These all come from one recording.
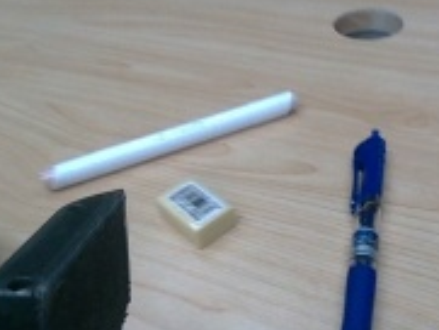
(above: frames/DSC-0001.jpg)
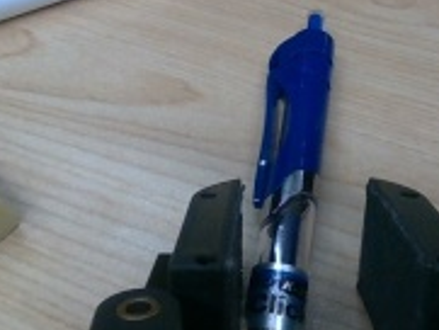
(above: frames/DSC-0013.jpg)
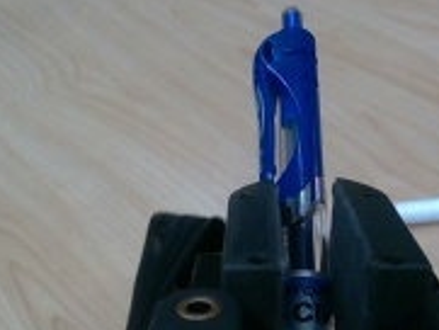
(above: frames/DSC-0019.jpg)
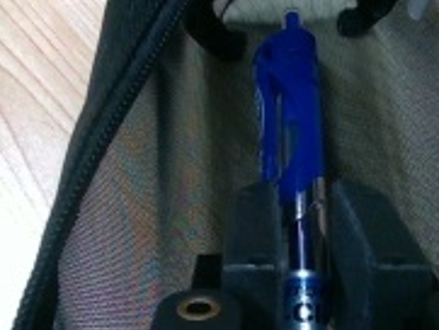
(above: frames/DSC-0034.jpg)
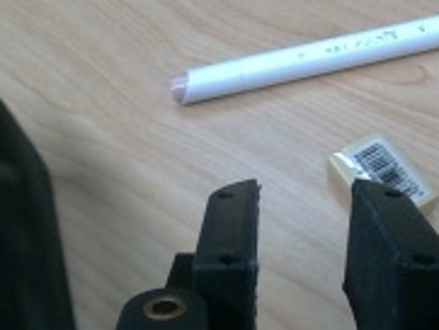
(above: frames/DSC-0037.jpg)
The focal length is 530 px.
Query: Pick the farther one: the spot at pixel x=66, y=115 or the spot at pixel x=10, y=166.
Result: The spot at pixel x=66, y=115
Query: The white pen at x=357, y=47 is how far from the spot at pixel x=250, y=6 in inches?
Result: 2.3 in
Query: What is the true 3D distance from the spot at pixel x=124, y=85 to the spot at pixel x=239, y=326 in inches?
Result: 6.6 in
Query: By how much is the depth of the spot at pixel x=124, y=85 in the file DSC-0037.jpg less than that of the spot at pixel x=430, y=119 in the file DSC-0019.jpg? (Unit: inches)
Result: 4.3 in
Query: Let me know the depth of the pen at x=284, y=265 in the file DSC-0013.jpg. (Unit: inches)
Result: 3.9 in
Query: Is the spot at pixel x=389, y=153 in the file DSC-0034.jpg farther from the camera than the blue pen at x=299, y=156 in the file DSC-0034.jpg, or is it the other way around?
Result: The spot at pixel x=389, y=153 in the file DSC-0034.jpg
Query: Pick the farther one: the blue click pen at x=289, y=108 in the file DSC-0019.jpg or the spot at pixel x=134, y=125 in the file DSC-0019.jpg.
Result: The spot at pixel x=134, y=125 in the file DSC-0019.jpg
